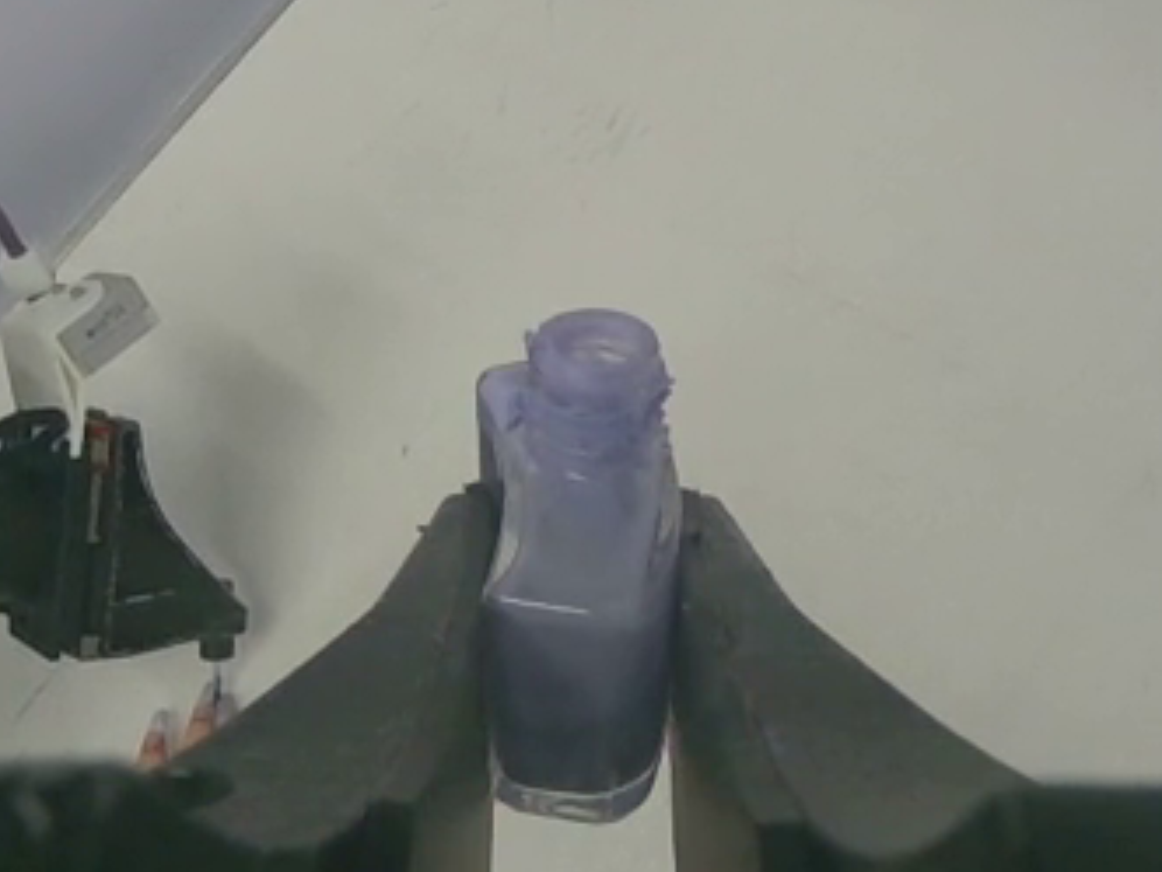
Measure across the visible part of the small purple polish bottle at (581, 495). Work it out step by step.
Real span ≈ 4.8 cm
Opposite edges: (581, 309), (581, 821)
Span in the image = 821 − 309 = 512 px
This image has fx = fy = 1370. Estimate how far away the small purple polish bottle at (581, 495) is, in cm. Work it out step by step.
Distance from the camera = focal length × real span / span in the image = 1370 × 4.8 / 512 = 12.8 cm
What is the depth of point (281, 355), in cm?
73.1
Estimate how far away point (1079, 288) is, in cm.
59.1
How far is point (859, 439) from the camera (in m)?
0.59
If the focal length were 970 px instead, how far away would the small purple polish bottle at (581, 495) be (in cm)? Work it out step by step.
Distance from the camera = focal length × real span / span in the image = 970 × 4.8 / 512 = 9.1 cm
